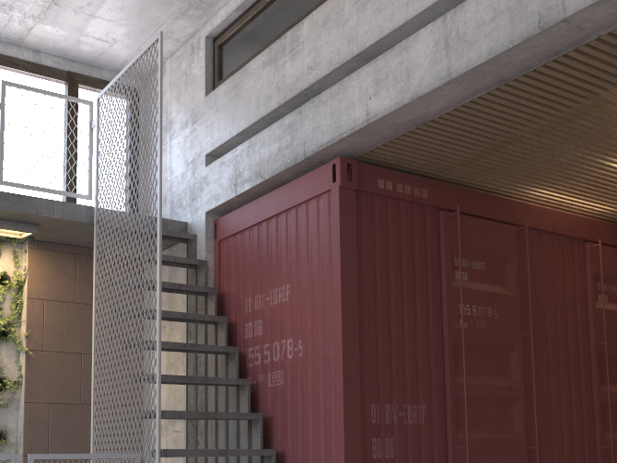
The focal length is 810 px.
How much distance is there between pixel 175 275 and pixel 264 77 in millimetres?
2156

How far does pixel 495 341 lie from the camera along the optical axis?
22.2 feet

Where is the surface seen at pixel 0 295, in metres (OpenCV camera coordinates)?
(-2.91, 0.59, 7.48)

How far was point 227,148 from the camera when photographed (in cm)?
767

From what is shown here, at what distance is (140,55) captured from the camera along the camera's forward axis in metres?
6.77

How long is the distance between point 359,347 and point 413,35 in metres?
2.16

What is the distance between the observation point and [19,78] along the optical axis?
8.37 meters

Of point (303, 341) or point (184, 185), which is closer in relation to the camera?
point (303, 341)

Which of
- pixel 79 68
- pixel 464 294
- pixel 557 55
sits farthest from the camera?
pixel 79 68

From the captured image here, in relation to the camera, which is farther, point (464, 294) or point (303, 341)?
point (464, 294)

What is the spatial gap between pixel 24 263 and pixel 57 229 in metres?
0.63

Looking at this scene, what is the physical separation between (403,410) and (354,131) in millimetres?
2094

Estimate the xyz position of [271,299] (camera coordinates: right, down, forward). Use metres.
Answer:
(-0.31, 0.57, 6.74)

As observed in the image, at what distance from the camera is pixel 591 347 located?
7564 mm

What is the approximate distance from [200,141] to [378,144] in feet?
7.70

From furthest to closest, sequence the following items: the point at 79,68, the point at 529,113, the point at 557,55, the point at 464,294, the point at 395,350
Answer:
1. the point at 79,68
2. the point at 464,294
3. the point at 395,350
4. the point at 529,113
5. the point at 557,55

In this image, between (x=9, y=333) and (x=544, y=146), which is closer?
(x=544, y=146)

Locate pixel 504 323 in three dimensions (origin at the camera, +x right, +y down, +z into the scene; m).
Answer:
(1.65, 0.78, 6.88)

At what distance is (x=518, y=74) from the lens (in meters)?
5.17

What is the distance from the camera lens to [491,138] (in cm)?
618

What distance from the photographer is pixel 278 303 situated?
21.8 ft

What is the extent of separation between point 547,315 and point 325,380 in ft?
8.01

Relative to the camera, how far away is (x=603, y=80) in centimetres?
533
